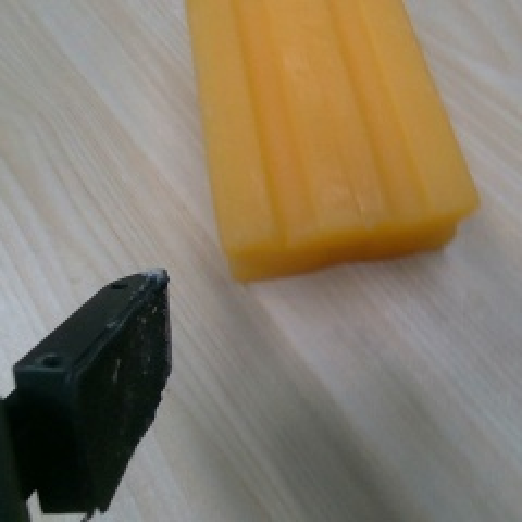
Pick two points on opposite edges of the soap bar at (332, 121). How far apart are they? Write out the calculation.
Actual size ≈ 7.0 cm
Edges: (208, 142), (440, 104)
Size in the image = √((440 − 208)² + (142 − 104)²) = 235 px
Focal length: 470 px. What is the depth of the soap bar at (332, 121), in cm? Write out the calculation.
Distance from the camera = focal length × actual size ÷ size in the image = 470 × 7.0 ÷ 235 = 14.0 cm
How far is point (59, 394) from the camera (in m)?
0.06
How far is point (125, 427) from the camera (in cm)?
7.3
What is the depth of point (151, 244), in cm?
15.4
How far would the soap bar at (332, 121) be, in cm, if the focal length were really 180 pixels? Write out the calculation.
Distance from the camera = focal length × actual size ÷ size in the image = 180 × 7.0 ÷ 235 = 5.4 cm
